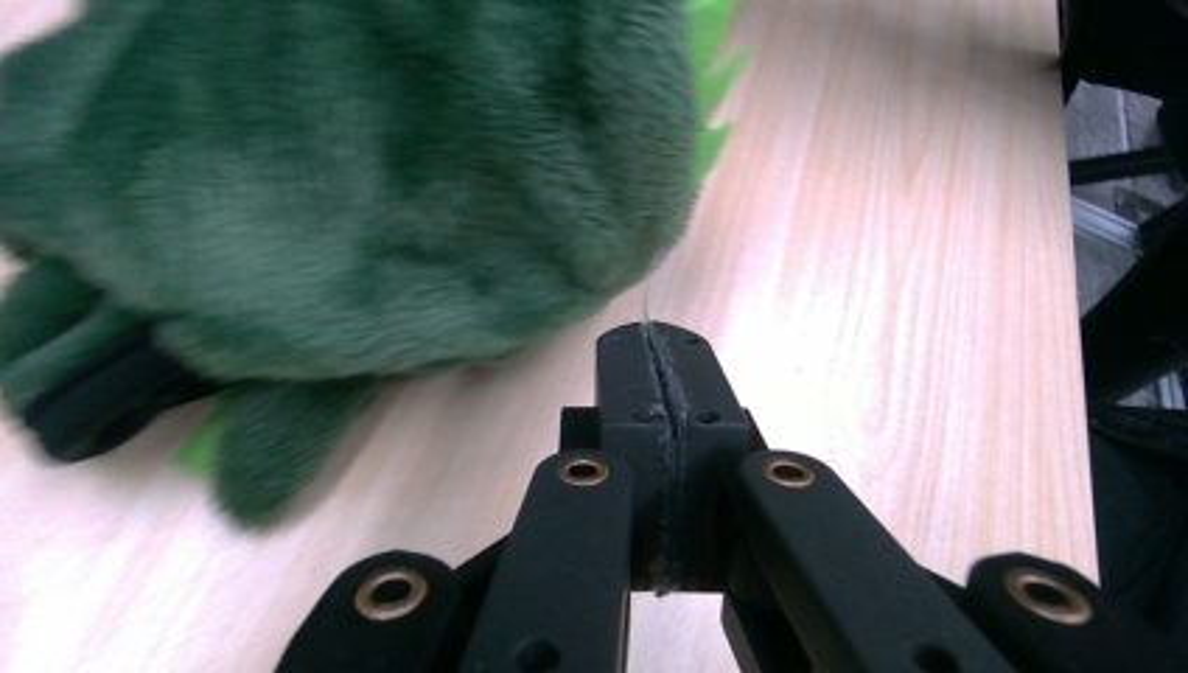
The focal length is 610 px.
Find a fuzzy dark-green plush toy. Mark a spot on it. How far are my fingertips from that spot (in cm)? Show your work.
Where the fingertips would meet: pixel (646, 377), depth ≈ 11.4 cm
Fuzzy dark-green plush toy: pixel (348, 183), depth ≈ 10.5 cm
Ahead = object depth - fingertip depth = 10.5 - 11.4 = -0.9 cm
Right of the fingertips ≈ -5.2 cm
Down from the fingertips ≈ -3.4 cm
Straight-line distance = √(ahead² + right² + down²) = √((-0.9)² + (-5.2)² + (-3.4)²) = 6.3 cm
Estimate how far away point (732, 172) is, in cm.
20.5
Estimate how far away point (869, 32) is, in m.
0.256
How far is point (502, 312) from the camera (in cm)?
12.0
